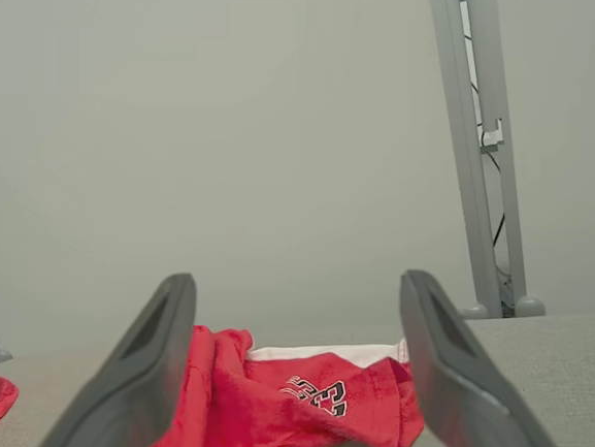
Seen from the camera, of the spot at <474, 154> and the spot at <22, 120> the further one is the spot at <22, 120>.
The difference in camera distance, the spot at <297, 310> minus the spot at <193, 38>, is 10.8 centimetres.
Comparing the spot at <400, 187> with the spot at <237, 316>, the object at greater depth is the spot at <237, 316>.
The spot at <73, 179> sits 82.1 centimetres from the camera.
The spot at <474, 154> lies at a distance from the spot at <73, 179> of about 61.6 centimetres.
